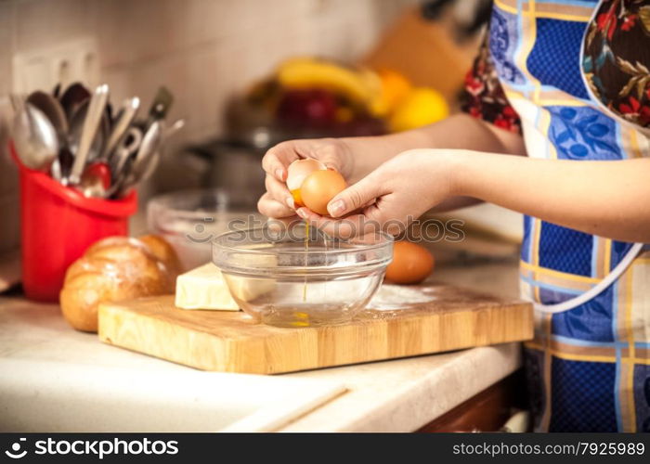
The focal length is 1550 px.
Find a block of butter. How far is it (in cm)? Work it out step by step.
Pixel: (203, 290)
Endpoints: (176, 283), (238, 305)
Span in pixels = √((238 - 176)² + (305 - 283)²) = 66 px
Actual span ≈ 6.6 cm
Depth = focal length × actual span / span in pixels = 1550 × 6.6 / 66 = 155.0 cm
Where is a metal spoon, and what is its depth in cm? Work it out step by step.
Pixel: (89, 132)
Endpoints: (72, 184), (104, 83)
Span in pixels = √((104 - 72)² + (184 - 83)²) = 106 px
Actual span ≈ 11.6 cm
Depth = focal length × actual span / span in pixels = 1550 × 11.6 / 106 = 169.6 cm
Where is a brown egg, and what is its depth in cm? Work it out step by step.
Pixel: (409, 264)
Endpoints: (386, 275), (430, 253)
Span in pixels = √((430 - 386)² + (275 - 253)²) = 49 px
Actual span ≈ 5.2 cm
Depth = focal length × actual span / span in pixels = 1550 × 5.2 / 49 = 164.5 cm
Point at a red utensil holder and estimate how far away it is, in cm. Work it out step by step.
Pixel: (61, 228)
Endpoints: (24, 290), (82, 195)
Span in pixels = √((82 - 24)² + (290 - 195)²) = 111 px
Actual span ≈ 12.5 cm
Depth = focal length × actual span / span in pixels = 1550 × 12.5 / 111 = 174.5 cm
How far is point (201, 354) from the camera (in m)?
1.497
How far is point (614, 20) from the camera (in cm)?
147.6
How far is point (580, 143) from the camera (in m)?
1.590
